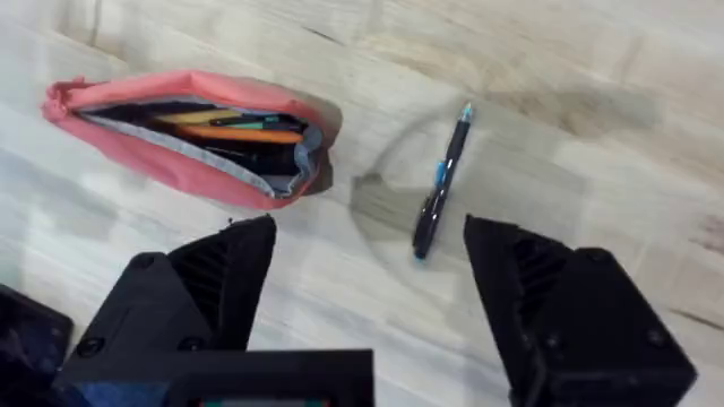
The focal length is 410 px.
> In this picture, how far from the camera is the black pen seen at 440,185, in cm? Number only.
36.3
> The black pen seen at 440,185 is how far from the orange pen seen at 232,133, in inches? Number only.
7.2
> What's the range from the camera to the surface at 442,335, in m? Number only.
0.391
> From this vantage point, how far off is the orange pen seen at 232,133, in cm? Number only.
34.3
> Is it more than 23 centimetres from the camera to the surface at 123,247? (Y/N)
Y
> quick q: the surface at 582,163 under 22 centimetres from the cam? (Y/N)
N
